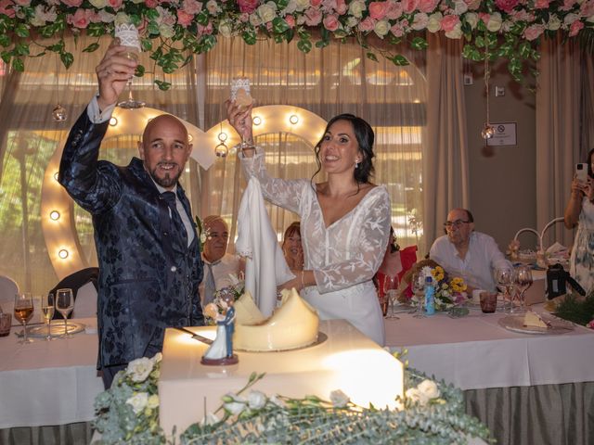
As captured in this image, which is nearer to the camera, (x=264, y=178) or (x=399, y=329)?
(x=264, y=178)

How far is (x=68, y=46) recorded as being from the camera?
6930 millimetres

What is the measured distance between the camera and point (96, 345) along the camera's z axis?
3.21 meters

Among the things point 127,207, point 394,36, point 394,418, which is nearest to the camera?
point 394,418

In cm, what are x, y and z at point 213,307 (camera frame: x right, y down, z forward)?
(-21, 21, 173)

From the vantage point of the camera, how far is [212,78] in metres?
7.14

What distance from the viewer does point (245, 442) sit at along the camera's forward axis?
1.34 meters

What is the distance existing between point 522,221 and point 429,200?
120cm

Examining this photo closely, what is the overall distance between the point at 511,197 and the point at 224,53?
3.52 metres

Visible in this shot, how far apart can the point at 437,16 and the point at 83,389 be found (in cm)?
219

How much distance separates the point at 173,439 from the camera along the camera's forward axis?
1.37 meters

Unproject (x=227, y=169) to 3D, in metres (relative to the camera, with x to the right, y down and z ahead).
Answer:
(-0.71, -0.55, 7.19)

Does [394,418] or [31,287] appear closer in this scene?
[394,418]

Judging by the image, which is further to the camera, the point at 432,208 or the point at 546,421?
the point at 432,208

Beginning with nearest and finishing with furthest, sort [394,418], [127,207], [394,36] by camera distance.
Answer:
1. [394,418]
2. [127,207]
3. [394,36]

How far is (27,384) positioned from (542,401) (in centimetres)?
232

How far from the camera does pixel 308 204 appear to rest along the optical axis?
309 centimetres

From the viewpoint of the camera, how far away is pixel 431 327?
346 centimetres

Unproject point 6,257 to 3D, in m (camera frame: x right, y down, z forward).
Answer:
(-2.91, 0.35, 6.98)

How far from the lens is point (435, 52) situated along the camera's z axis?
24.1ft

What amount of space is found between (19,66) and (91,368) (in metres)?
1.28

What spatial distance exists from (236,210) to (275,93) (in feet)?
4.25

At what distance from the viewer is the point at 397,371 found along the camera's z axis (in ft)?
4.97
